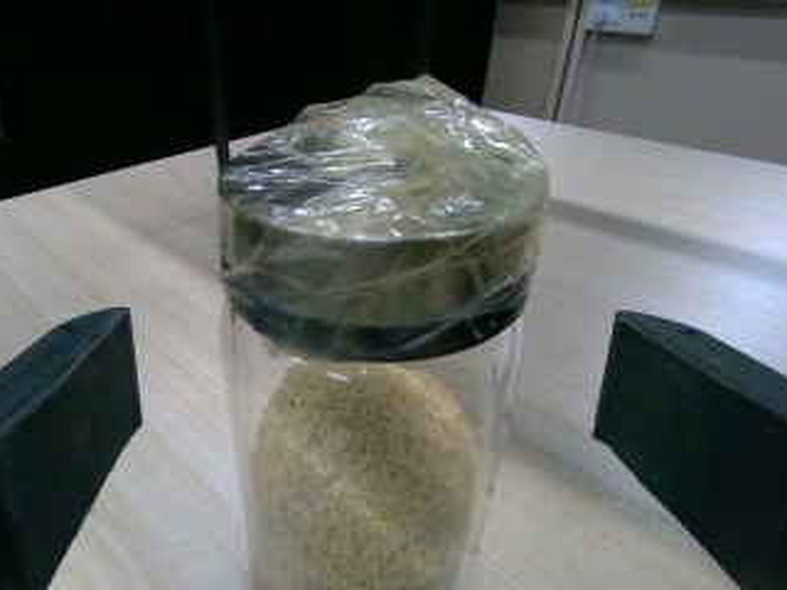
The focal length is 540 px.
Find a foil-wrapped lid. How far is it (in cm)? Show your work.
Position in the image: (384, 200)
Opposite edges: (223, 223), (543, 213)
Size in the image = √((543 - 223)² + (223 - 213)²) = 320 px
Real size ≈ 4.8 cm
Depth = focal length · real size / size in the image = 540 · 4.8 / 320 = 8.1 cm
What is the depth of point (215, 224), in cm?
32.7
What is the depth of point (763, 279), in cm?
26.9
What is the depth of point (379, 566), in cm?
10.9
